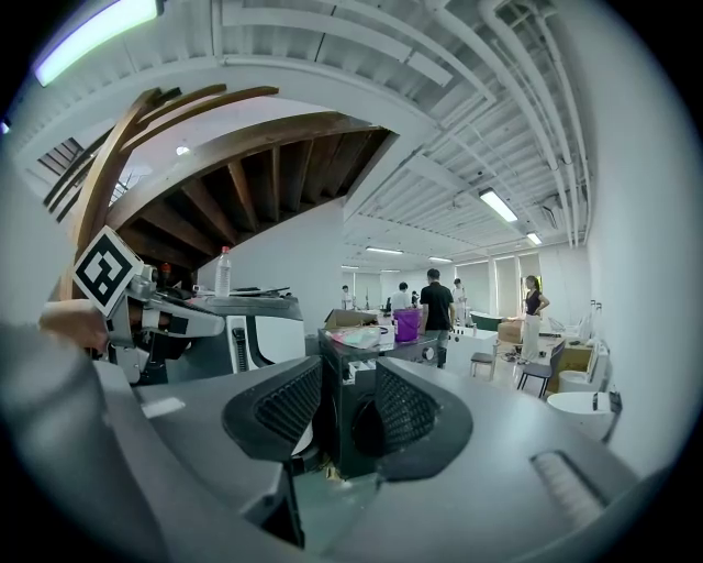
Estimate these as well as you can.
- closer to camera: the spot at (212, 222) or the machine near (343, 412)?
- Pretty sure it's the machine near (343, 412).
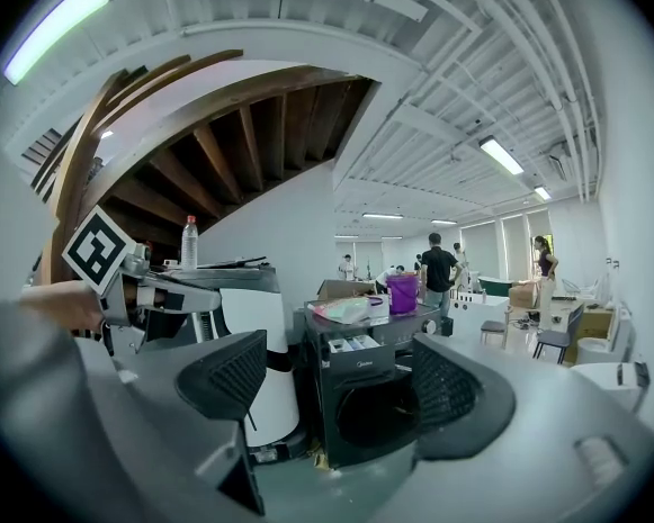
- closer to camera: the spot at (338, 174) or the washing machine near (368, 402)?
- Pretty sure it's the washing machine near (368, 402).
